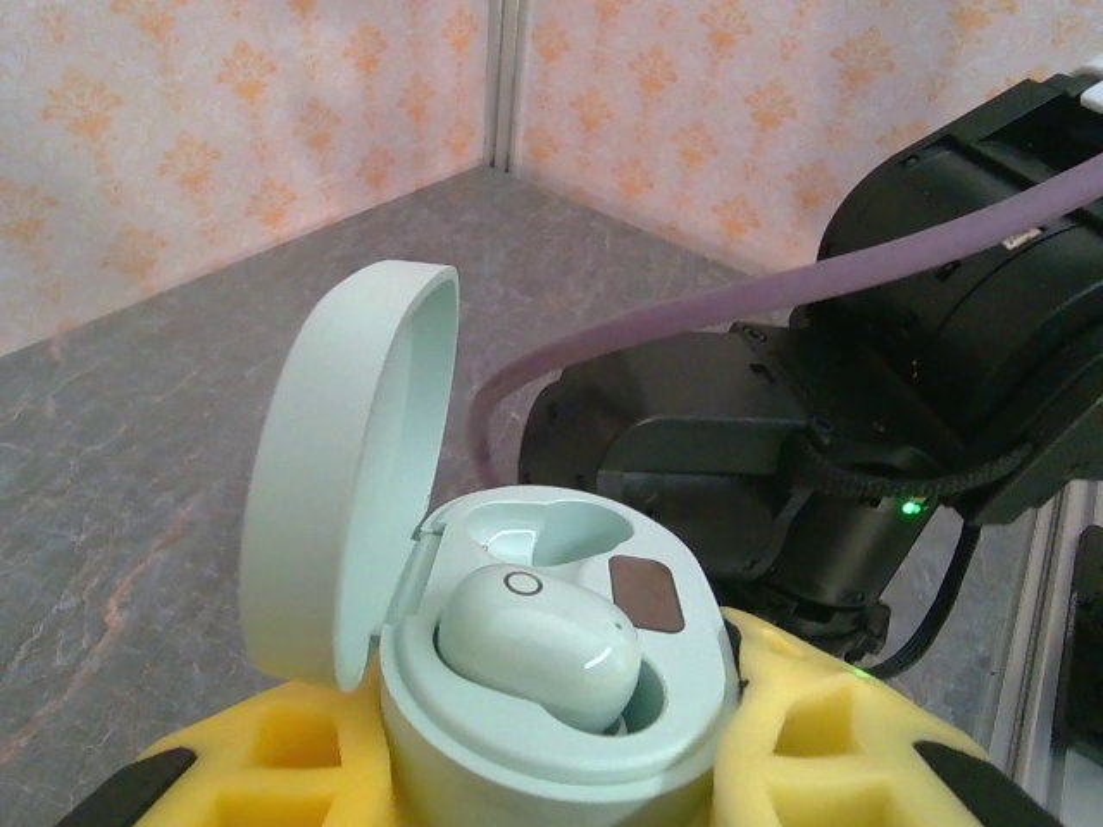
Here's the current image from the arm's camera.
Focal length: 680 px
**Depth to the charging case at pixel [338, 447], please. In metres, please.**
roughly 0.063 metres

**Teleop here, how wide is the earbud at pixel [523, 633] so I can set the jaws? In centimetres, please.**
roughly 1.3 centimetres

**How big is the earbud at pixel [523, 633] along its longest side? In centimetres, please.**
roughly 2.2 centimetres

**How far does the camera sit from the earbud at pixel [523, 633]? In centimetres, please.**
roughly 6.9 centimetres

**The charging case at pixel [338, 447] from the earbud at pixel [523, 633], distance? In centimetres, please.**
roughly 2.6 centimetres

